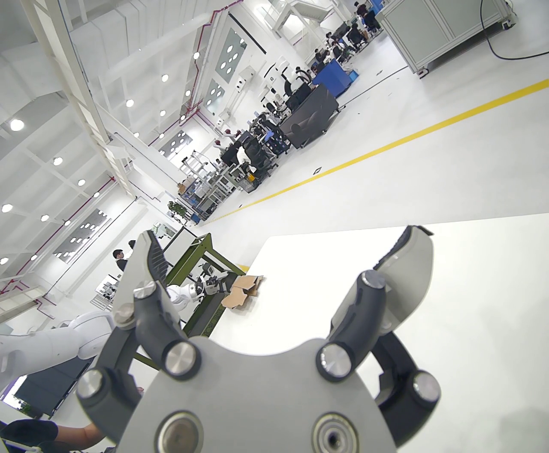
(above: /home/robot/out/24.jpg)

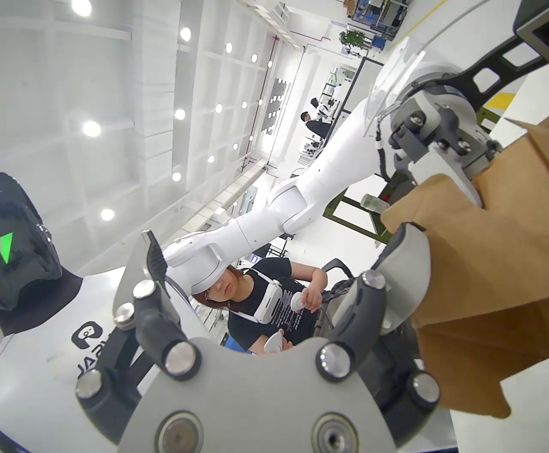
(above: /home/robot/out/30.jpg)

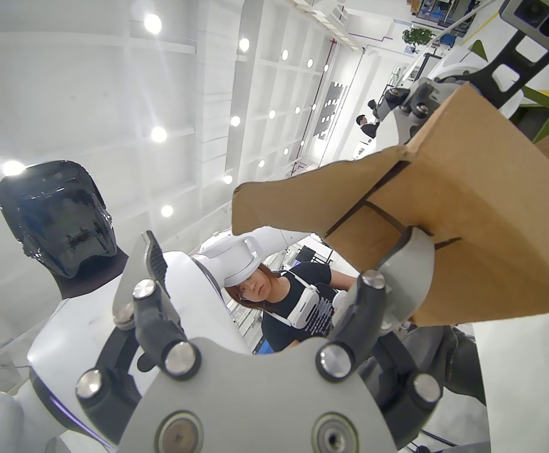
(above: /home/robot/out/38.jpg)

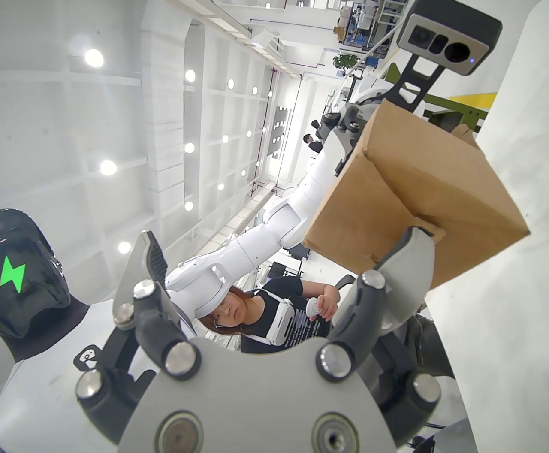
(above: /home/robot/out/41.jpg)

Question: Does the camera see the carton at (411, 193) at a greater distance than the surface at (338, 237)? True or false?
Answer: false

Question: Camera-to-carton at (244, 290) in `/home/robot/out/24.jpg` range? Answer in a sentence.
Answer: The depth is 2.4ft.

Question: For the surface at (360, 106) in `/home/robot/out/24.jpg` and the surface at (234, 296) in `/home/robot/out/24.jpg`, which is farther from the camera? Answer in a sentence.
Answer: That's the surface at (360, 106) in `/home/robot/out/24.jpg`.

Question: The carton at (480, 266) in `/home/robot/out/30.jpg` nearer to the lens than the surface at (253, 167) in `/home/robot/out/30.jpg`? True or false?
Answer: true

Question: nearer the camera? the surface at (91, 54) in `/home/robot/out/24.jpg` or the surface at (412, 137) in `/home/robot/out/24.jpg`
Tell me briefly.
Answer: Should be the surface at (412, 137) in `/home/robot/out/24.jpg`.

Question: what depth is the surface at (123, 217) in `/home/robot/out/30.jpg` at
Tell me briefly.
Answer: Roughly 13.2ft from the viewpoint.

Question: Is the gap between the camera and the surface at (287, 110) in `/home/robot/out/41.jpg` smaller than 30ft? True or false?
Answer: true

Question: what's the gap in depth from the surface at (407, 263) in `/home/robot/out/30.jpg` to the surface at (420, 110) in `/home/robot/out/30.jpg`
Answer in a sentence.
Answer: That's about 0.2ft.

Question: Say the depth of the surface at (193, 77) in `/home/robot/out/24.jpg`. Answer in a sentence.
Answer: The camera is 18.1ft from the surface at (193, 77) in `/home/robot/out/24.jpg`.

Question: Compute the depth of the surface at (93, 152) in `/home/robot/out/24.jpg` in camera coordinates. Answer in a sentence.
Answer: That's 14.3ft.

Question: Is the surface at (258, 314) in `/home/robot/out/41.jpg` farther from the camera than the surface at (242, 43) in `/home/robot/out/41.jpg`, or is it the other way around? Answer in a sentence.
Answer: The surface at (242, 43) in `/home/robot/out/41.jpg` is more distant.

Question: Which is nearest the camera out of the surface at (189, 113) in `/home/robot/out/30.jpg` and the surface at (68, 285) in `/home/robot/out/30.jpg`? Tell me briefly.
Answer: the surface at (68, 285) in `/home/robot/out/30.jpg`

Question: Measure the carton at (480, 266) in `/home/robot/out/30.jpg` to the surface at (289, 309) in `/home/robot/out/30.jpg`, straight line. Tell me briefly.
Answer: Looks like 2.8ft.

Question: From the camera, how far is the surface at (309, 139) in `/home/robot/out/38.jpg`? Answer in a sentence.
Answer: I'd estimate 19.7ft.

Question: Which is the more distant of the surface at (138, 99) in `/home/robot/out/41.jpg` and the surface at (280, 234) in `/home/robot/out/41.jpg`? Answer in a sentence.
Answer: That would be the surface at (138, 99) in `/home/robot/out/41.jpg`.

